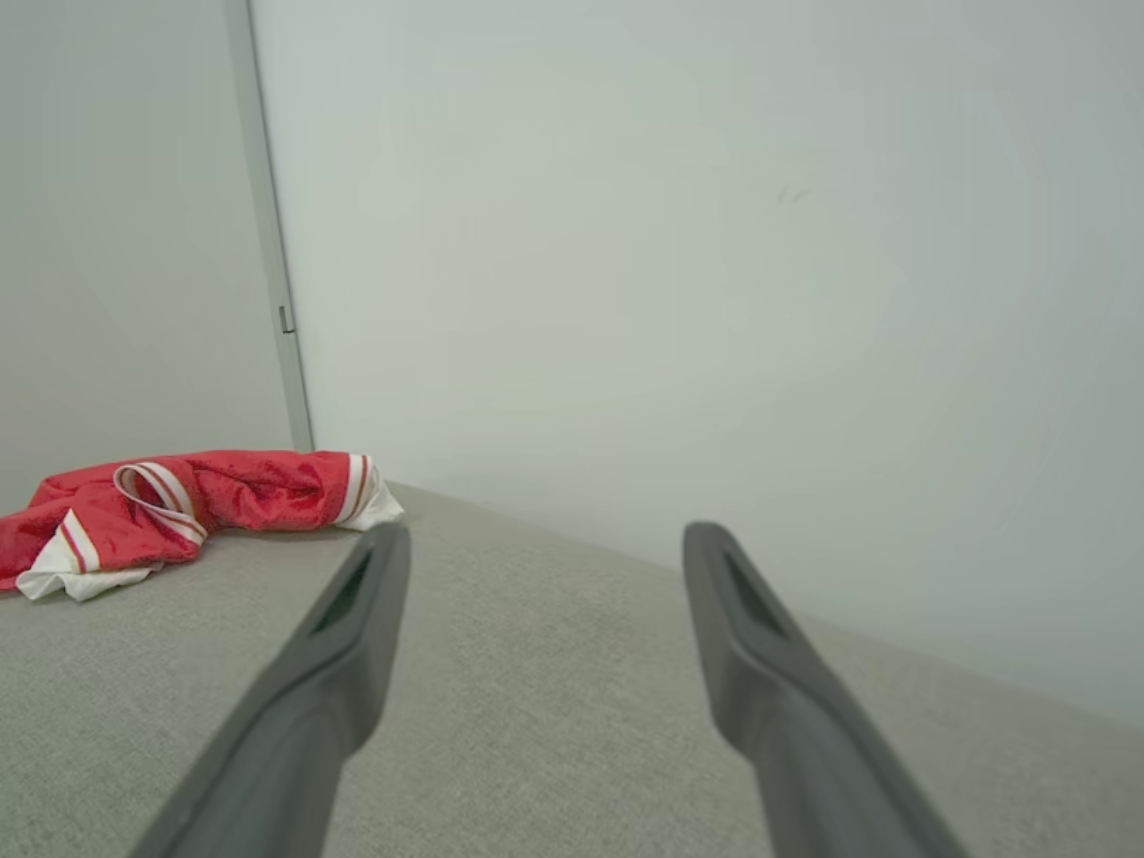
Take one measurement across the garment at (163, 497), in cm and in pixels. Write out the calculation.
Physical span ≈ 7.4 cm
Opposite edges: (154, 459), (179, 561)
Apparent span = √((179 - 154)² + (561 - 459)²) = 105 px
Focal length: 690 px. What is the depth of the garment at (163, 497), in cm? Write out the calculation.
Distance from the camera = focal length × physical span / apparent span = 690 × 7.4 / 105 = 48.6 cm
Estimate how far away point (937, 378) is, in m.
0.493
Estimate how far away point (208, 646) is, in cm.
38.2
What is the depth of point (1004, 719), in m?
0.344
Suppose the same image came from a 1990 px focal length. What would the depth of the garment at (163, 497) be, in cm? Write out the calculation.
Distance from the camera = focal length × physical span / apparent span = 1990 × 7.4 / 105 = 140.2 cm
